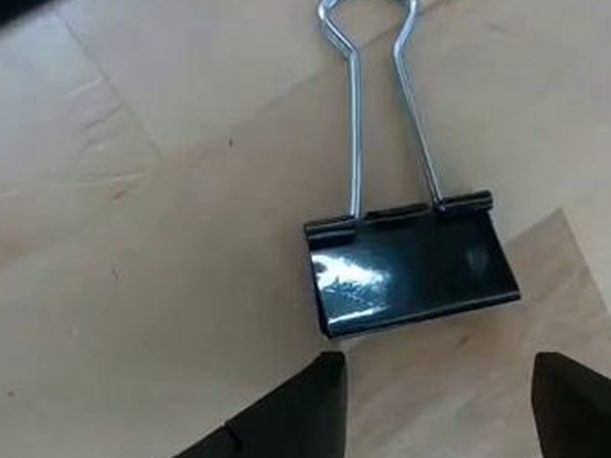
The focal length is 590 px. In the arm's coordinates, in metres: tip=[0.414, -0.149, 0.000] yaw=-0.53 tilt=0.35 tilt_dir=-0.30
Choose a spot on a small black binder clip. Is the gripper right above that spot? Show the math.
Small black binder clip: pixel (411, 274)
Going straight down, the gripper lands at: (437, 374)
Offset right in the picture: about -0.007 m
Offset up in the picture: about 0.022 m
Picture right, in the arm's axes = (cos(yaw), sin(yaw)) = (cos(-0.53), sin(-0.53)) = (0.863, -0.506)
Picture up, in the arm's axes = (-sin(yaw), cos(yaw)) = (0.506, 0.863)
Move = offset right * picture right + offset up * picture up = -0.007 * (0.863, -0.506) + 0.022 * (0.506, 0.863) = (0.005, 0.023) m
Target = tip + move = (0.414, -0.149) + (0.005, 0.023) = (0.419, -0.126) m
Distance to move = sqrt(0.005^2 + 0.023^2) = 0.024 m
Lined up (within 0.02 m)? 0.024 >= 0.02, so no
